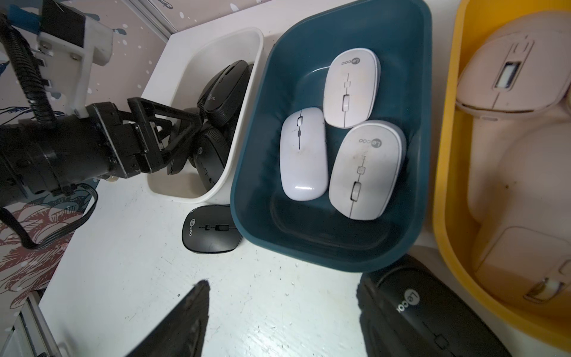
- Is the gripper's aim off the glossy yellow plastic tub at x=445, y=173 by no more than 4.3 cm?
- no
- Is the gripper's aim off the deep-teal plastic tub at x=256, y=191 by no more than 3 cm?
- no
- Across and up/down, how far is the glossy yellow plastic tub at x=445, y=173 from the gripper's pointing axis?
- 10.2 cm to the right, then 3.3 cm up
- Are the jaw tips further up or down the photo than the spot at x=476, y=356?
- up
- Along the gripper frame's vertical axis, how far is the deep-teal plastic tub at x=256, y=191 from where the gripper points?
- 2.7 cm down
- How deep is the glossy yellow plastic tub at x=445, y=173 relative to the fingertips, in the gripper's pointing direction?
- 5.3 cm
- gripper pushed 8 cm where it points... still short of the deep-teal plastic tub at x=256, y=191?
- yes
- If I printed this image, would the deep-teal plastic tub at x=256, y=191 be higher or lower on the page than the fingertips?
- higher
